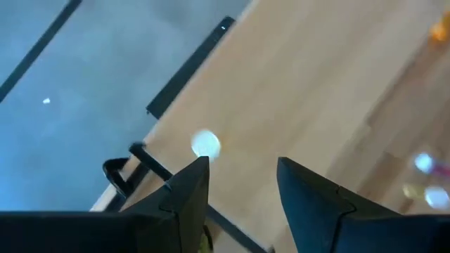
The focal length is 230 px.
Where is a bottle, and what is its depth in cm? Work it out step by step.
Pixel: (205, 143)
Edge pixels: (191, 139), (220, 149)
Apparent size = sqrt((220 - 191)^2 + (149 - 139)^2) = 31 px
Actual size: about 3.0 cm
Distance from the camera = focal length * actual size / apparent size = 230 * 3.0 / 31 = 22.3 cm
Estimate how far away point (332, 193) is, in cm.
7.0
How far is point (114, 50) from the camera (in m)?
1.370
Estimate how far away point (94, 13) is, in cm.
140.9
